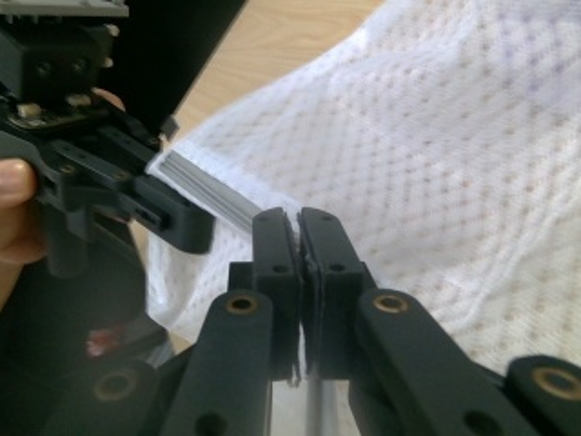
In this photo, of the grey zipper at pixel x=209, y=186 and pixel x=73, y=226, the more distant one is pixel x=73, y=226.
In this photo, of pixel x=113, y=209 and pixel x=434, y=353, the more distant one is pixel x=113, y=209.
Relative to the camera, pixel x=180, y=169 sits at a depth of 6.2 in.
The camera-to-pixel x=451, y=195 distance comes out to 6.4 in.
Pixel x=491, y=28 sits 6.4 in from the camera.
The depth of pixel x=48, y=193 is 6.3 in.
